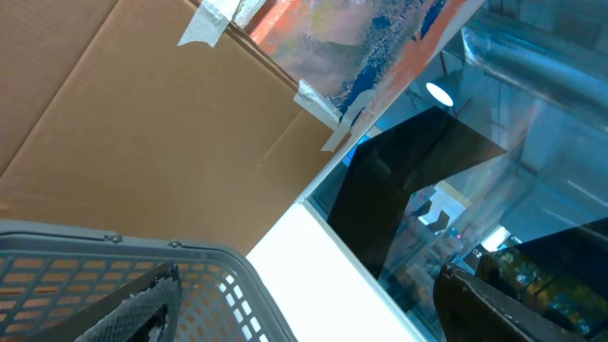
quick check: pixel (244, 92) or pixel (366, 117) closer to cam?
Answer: Pixel (244, 92), by the look of it.
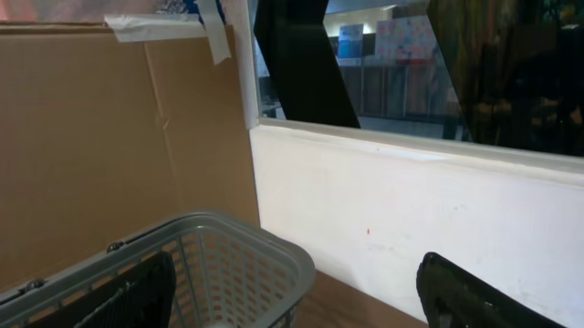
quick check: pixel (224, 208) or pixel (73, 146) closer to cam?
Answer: Pixel (73, 146), by the look of it.
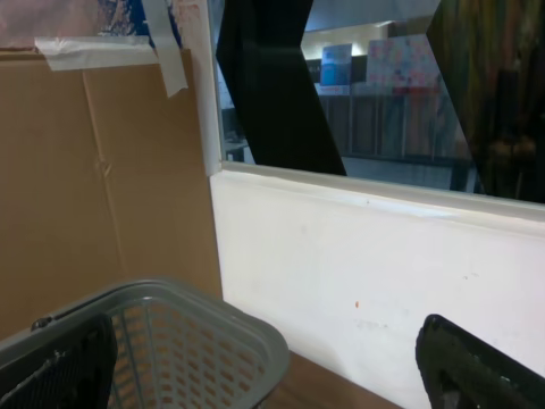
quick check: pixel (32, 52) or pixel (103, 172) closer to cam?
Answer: Pixel (32, 52), by the look of it.
